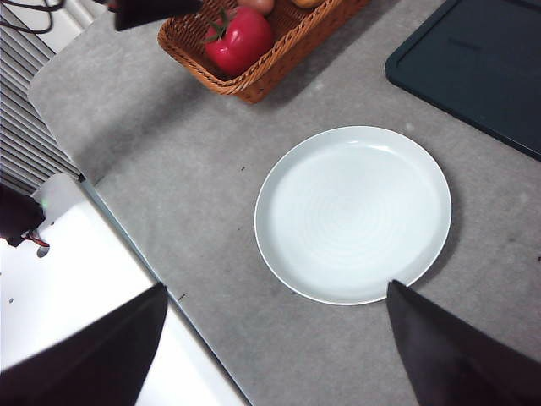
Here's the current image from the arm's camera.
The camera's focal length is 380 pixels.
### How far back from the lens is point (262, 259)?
about 39cm

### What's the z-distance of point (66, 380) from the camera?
about 7cm

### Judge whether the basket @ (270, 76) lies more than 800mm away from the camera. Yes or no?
no

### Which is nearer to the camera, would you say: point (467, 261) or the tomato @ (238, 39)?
point (467, 261)

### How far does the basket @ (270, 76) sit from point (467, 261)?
about 29cm

